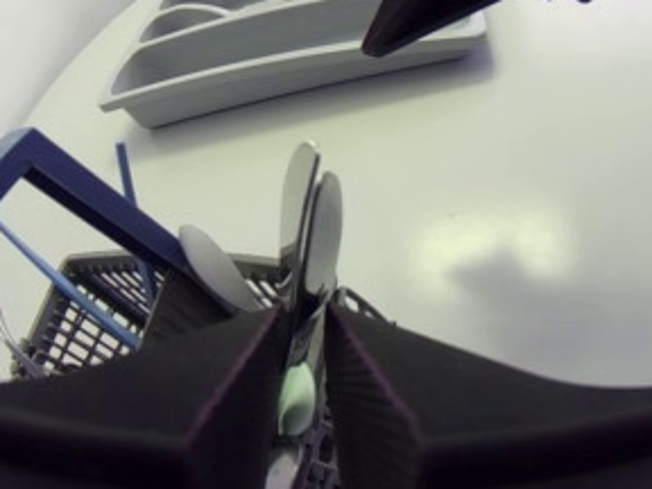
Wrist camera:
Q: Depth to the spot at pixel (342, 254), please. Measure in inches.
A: The camera is 12.9 in from the spot at pixel (342, 254).
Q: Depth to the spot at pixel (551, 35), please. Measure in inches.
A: The spot at pixel (551, 35) sits about 14.2 in away.
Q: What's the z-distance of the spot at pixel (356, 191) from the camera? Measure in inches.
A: Somewhere near 13.8 in.
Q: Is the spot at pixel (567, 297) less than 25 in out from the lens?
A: yes
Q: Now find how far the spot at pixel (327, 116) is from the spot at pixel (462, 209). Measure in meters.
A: approx 0.148 m
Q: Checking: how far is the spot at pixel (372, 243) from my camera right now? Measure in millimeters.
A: Estimated at 322 mm.
